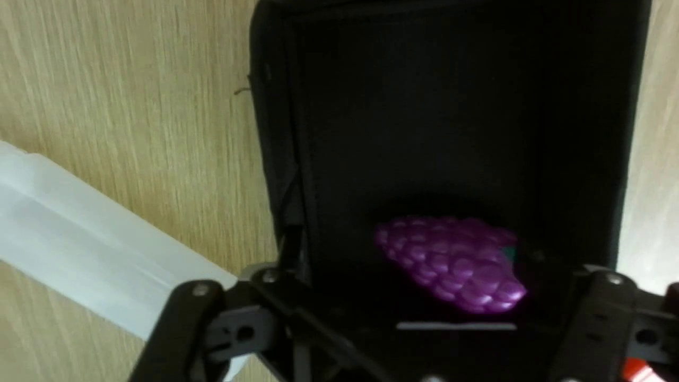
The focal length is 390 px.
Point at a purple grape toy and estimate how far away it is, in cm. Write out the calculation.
Pixel: (446, 248)
Opposite edges: (450, 217), (450, 302)
Size in the image = 302 − 217 = 85 px
True size ≈ 4.2 cm
Distance from the camera = focal length × true size / size in the image = 390 × 4.2 / 85 = 19.3 cm
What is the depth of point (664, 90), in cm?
20.6
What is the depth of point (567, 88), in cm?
18.5
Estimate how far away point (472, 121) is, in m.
0.21
